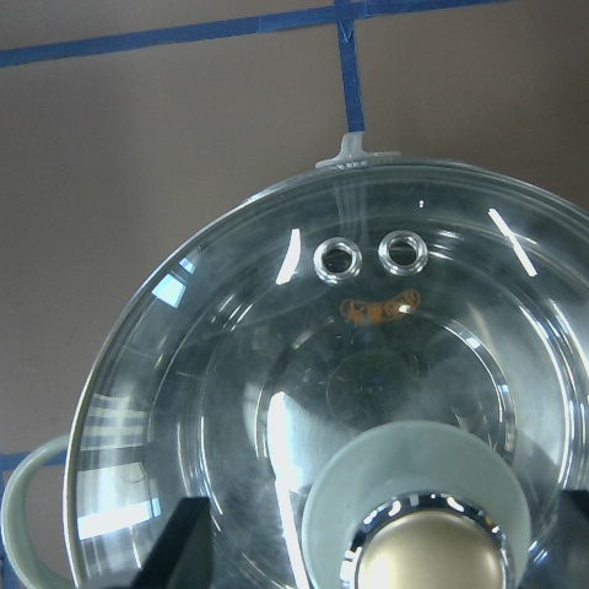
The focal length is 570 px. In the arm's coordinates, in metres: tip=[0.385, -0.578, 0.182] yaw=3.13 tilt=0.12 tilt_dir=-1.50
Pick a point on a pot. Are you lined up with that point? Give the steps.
Pot: at (415, 312)
Where the gripper would land: (380, 504)
Gap right in the picture ~ 0.023 m
Gap up in the picture ~ 0.053 m
Picture right, in the arm's axes = (cos(yaw), sin(yaw)) = (cos(3.13), sin(3.13)) = (-1.000, 0.012)
Picture up, in the arm's axes = (-sin(yaw), cos(yaw)) = (-0.012, -1.000)
Move = gap right * picture right + gap up * picture up = 0.023 * (-1.000, 0.012) + 0.053 * (-0.012, -1.000) = (-0.024, -0.053) m
Target = tip + move = (0.385, -0.578) + (-0.024, -0.053) = (0.361, -0.631) m
Distance to move = sqrt((-0.024)**2 + (-0.053)**2) = 0.058 m
Lined up (within 0.02 m)? 0.058 >= 0.02, so no
